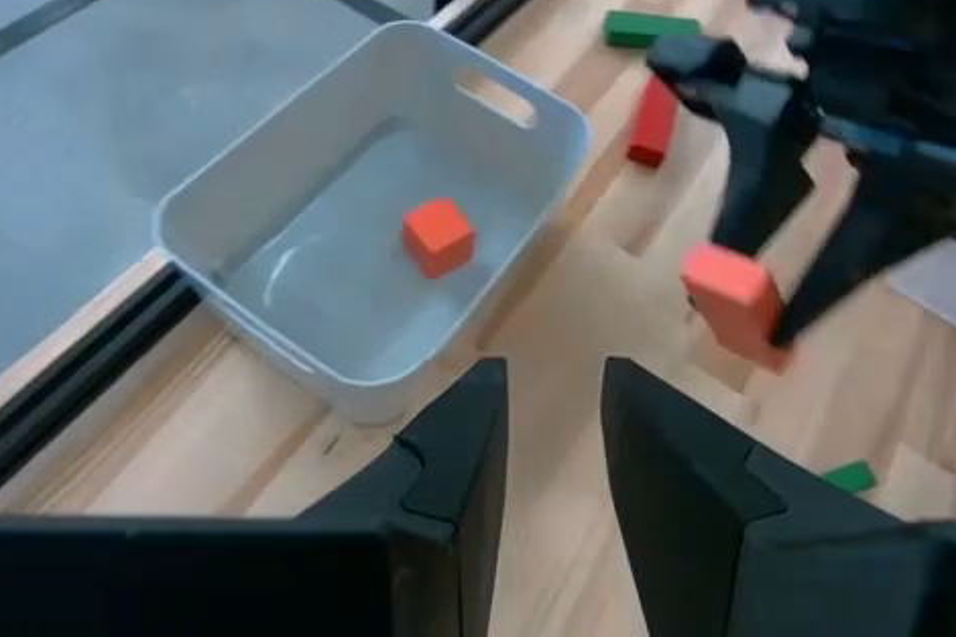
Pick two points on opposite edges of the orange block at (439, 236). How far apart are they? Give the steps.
True size ≈ 4.0 cm
Edge pixels: (423, 204), (455, 268)
Size in pixels = √((455 - 423)² + (268 - 204)²) = 72 px
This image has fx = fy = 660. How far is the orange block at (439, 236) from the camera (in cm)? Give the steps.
Distance = focal length × true size / size in pixels = 660 × 4.0 / 72 = 36.7 cm
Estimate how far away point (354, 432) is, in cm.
32.9
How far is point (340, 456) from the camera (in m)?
0.322
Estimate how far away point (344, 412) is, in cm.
32.3
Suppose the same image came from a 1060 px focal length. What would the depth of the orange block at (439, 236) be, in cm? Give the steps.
Distance = focal length × true size / size in pixels = 1060 × 4.0 / 72 = 58.9 cm
